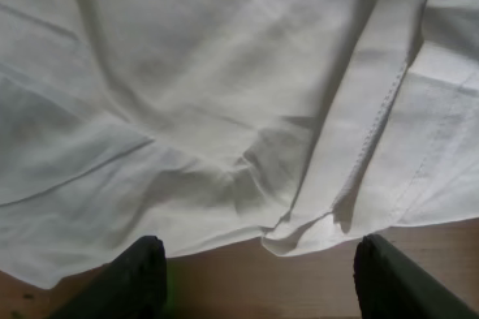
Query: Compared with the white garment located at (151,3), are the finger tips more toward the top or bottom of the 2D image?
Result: bottom
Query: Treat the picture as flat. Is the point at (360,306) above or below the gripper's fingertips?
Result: below
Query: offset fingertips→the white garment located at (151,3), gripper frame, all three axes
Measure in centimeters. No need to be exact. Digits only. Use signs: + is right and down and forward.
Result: (-4, -4, 7)
